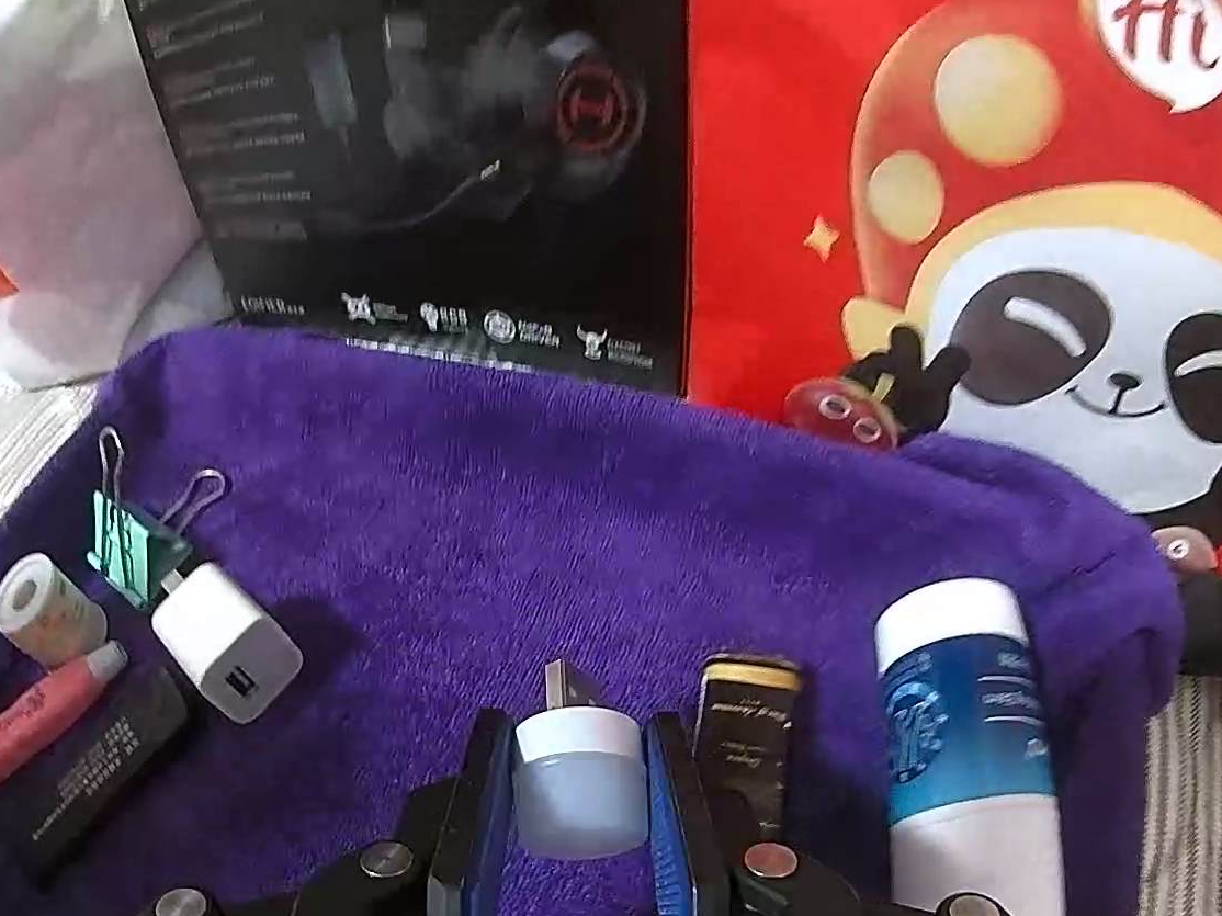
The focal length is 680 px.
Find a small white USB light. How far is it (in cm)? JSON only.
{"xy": [577, 780], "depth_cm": 10.1}
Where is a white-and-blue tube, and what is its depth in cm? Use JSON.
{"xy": [966, 736], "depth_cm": 11.0}
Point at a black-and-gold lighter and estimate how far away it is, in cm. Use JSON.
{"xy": [747, 736], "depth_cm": 13.8}
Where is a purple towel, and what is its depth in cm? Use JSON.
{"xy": [456, 517], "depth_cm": 18.9}
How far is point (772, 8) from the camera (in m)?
0.099
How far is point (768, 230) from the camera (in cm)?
14.2
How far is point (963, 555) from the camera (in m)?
0.145
